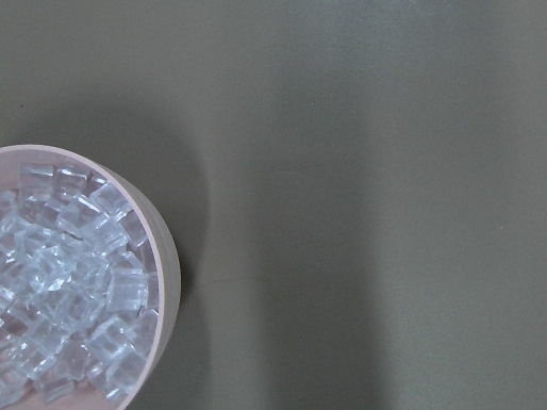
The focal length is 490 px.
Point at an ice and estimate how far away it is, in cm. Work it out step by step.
Position in the image: (106, 196)
Edges: (99, 188), (124, 214)
Apparent span = √((124 - 99)² + (214 - 188)²) = 36 px
Actual span ≈ 2.4 cm
Depth = focal length · actual span / apparent span = 490 · 2.4 / 36 = 32.7 cm
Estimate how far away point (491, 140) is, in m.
0.38
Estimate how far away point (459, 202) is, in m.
0.38
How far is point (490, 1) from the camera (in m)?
0.38
